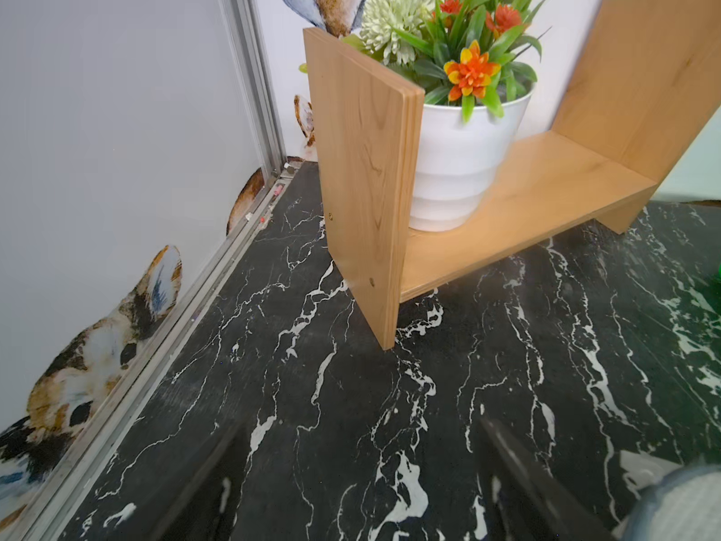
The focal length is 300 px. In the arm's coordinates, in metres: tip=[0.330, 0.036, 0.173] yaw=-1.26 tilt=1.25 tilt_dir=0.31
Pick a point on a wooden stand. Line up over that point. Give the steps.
Wooden stand: at (668, 55)
Spot straight below the gripper: (363, 518)
Offset right in the picture ≈ 0.310 m
Offset up in the picture ≈ 0.324 m
Picture right, in the arm's axes = (cos(yaw), sin(yaw)) = (cos(-1.26), sin(-1.26)) = (0.306, -0.952)
Picture up, in the arm's axes = (-sin(yaw), cos(yaw)) = (0.952, 0.306)
Move = offset right · picture right + offset up · picture up = 0.310 · (0.306, -0.952) + 0.324 · (0.952, 0.306) = (0.403, -0.196) m
Goal = tip + move = (0.330, 0.036) + (0.403, -0.196) = (0.733, -0.160) m
Distance to move = √(0.403² + (-0.196)²) = 0.448 m
Already lined up (within 0.02 m)? 0.448 ≥ 0.02, so no
